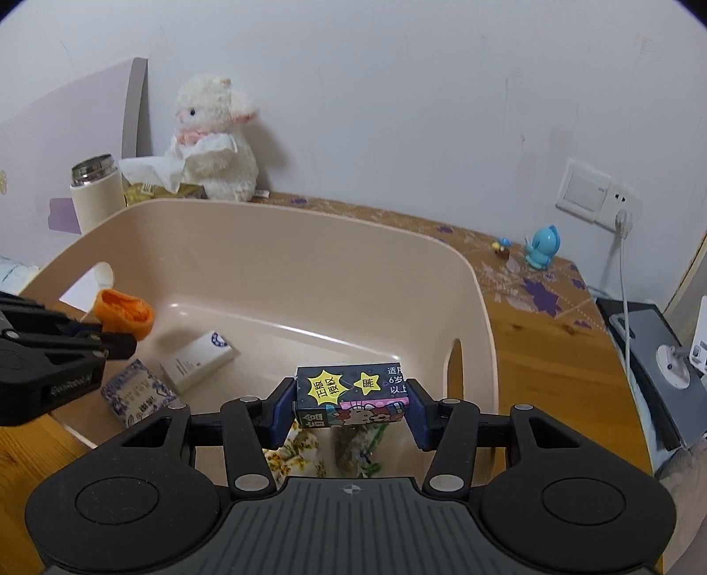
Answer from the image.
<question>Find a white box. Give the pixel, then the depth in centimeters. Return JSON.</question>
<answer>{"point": [199, 360], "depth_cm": 25.2}</answer>
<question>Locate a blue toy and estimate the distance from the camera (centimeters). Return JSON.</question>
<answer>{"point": [543, 247], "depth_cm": 44.3}</answer>
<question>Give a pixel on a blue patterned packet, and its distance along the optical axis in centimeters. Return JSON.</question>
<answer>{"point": [137, 391], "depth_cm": 20.9}</answer>
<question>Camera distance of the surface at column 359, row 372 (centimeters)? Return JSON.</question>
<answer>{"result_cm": 13.7}</answer>
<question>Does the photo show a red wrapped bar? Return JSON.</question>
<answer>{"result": false}</answer>
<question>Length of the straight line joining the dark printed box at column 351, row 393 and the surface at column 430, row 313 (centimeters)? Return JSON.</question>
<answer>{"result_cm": 14.0}</answer>
